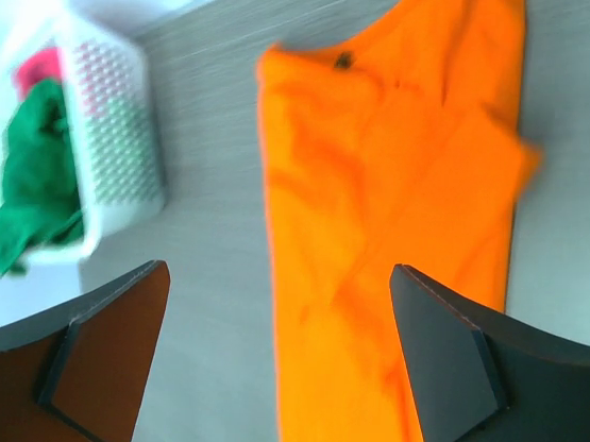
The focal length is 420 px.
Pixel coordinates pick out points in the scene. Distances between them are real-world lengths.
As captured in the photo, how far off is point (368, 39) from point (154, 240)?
348mm

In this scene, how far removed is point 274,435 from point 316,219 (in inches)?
8.97

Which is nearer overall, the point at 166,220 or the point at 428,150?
the point at 428,150

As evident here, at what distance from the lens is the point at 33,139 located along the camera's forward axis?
0.523m

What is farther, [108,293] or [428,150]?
[428,150]

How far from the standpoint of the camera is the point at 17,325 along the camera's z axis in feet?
0.275

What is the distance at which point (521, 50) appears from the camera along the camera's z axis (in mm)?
221

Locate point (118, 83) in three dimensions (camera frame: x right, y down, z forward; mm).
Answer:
(-182, -142, 423)

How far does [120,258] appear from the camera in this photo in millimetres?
574

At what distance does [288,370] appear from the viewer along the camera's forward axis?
0.372 metres

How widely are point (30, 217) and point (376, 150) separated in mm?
434

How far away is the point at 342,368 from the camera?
1.059 ft

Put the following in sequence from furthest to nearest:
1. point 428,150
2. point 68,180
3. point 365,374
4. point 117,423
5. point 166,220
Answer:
point 68,180 → point 166,220 → point 365,374 → point 428,150 → point 117,423

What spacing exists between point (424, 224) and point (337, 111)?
0.323 ft

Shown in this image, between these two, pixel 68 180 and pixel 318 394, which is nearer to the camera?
pixel 318 394

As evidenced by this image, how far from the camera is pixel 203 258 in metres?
0.441

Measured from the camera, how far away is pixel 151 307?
0.129 meters

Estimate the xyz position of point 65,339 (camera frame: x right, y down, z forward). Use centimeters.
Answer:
(-4.5, 2.3, 7.9)

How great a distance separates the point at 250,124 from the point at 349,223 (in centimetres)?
13.7

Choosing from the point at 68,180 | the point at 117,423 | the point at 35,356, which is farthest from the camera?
the point at 68,180

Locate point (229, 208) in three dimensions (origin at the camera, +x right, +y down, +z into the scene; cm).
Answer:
(-6.4, -1.2, 40.2)

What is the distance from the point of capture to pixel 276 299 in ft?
1.179

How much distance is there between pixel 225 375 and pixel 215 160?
226mm
